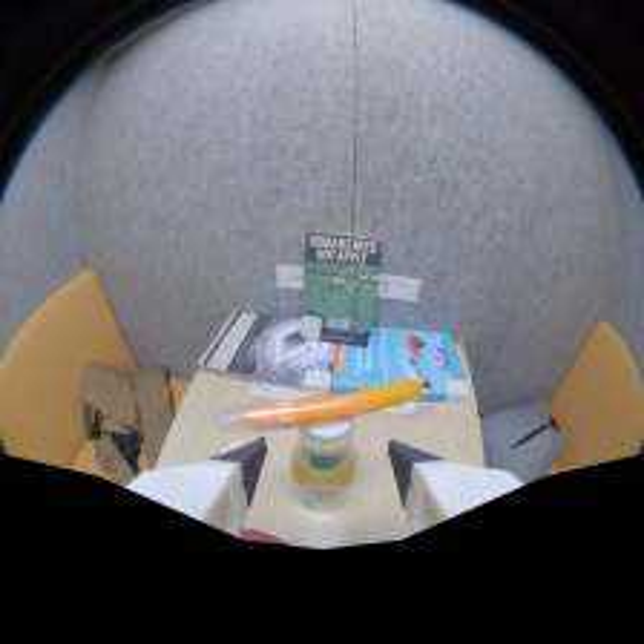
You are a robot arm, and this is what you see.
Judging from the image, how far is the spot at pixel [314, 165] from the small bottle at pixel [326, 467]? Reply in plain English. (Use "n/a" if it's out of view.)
The spot at pixel [314, 165] and the small bottle at pixel [326, 467] are 44.8 cm apart.
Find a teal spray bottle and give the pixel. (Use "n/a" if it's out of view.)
n/a
